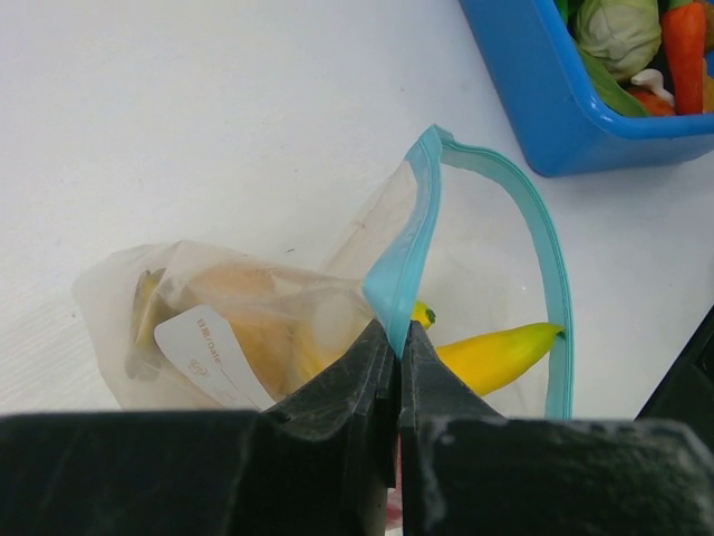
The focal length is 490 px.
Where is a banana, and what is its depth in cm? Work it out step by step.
Pixel: (491, 357)
Edge pixels: (497, 331), (511, 381)
Size in pixels = sqrt((511 - 497)^2 + (381 - 331)^2) = 52 px
Real size ≈ 2.5 cm
Depth = focal length * real size / size in pixels = 490 * 2.5 / 52 = 23.6 cm
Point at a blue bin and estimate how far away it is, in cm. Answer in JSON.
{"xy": [576, 136], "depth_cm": 42.1}
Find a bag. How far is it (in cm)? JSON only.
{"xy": [218, 326], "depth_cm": 25.9}
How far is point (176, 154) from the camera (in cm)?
38.3
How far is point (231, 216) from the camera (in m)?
0.379
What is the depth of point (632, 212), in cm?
52.6
